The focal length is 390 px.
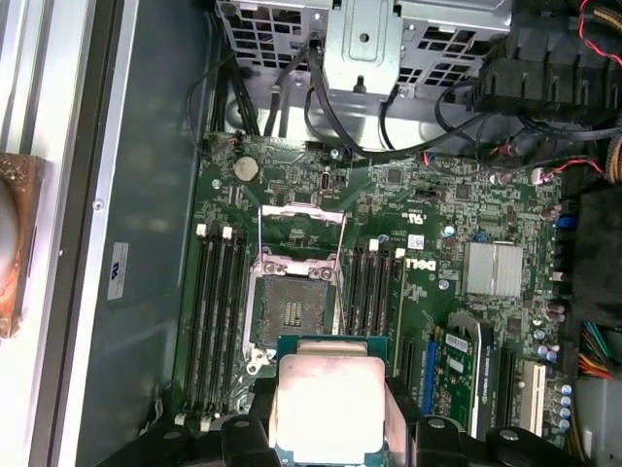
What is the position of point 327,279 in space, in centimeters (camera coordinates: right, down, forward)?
(1.4, 3.4, 31.0)

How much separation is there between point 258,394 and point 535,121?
0.840 ft

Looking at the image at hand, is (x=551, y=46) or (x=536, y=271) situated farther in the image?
(x=536, y=271)

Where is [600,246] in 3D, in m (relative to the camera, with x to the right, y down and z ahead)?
(0.207, 0.006, 0.271)

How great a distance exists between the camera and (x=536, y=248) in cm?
31.9

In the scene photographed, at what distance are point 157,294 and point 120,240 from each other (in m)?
0.07

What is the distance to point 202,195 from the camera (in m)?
0.32

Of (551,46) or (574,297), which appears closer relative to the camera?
(551,46)

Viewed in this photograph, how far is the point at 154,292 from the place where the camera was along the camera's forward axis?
25.9 centimetres

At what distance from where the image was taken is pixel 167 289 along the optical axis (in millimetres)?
284

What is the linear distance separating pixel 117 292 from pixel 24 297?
19.3 cm

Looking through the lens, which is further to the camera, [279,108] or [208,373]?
[279,108]

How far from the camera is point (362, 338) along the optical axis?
16.2 centimetres

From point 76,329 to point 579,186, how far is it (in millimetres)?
353

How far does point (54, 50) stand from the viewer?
0.35 meters

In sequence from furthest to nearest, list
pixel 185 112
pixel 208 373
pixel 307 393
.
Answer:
pixel 208 373 → pixel 185 112 → pixel 307 393

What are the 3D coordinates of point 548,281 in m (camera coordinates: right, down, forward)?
(0.199, 0.037, 0.317)

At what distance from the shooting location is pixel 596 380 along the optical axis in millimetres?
291

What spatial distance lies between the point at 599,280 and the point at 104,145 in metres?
0.32

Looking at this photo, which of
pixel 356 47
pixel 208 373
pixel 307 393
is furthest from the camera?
pixel 208 373

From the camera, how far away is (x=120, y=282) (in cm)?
20.7

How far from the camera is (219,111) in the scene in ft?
1.10

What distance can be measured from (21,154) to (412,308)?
1.178 feet
